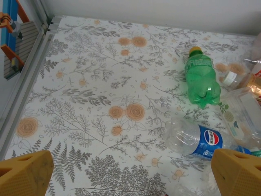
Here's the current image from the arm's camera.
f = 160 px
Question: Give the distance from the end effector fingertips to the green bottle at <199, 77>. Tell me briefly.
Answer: I estimate 28.1 cm.

